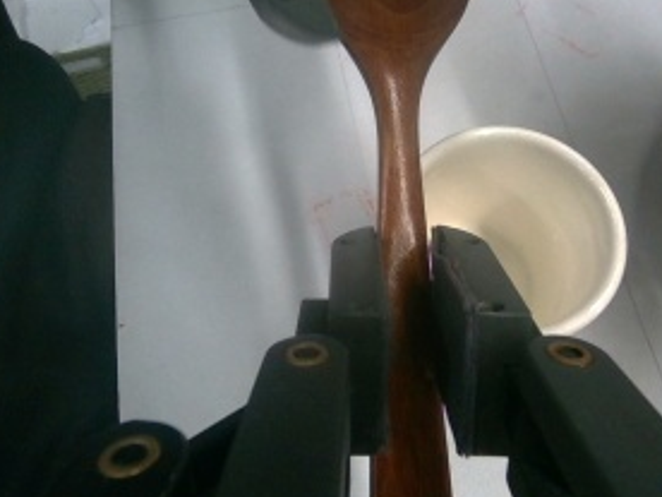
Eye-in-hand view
What's the z-distance of the spot at (164, 394) from the camera? Answer in millimetres. A rough figure will do.
=> 198 mm
Depth of the spot at (531, 159) from the viewer? Answer in millimetres. A rough figure will do.
=> 153 mm
Of the spot at (51, 318) and the spot at (548, 385), which is a longer way from the camera?
=> the spot at (51, 318)
How far off is the spot at (161, 289) from whoever took this picture? Answer in millimetres. A rough figure will do.
=> 212 mm
Along the viewing direction, how far away is the spot at (205, 243)? Answer in millimetres. A rough figure will do.
=> 217 mm
